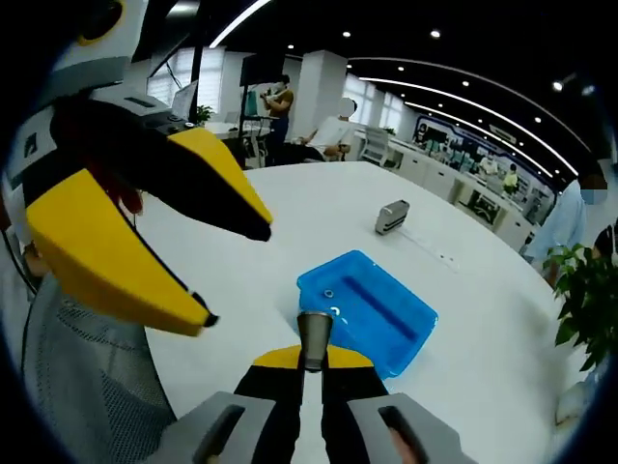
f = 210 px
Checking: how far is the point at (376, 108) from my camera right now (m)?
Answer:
4.425 meters.
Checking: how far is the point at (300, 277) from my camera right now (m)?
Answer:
0.252 meters.
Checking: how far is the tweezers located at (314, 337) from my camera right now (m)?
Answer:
0.084 meters.
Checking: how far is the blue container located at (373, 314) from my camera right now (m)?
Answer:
0.280 meters.
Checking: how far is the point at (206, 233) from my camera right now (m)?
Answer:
0.375 meters.
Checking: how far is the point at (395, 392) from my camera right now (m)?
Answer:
0.187 meters.
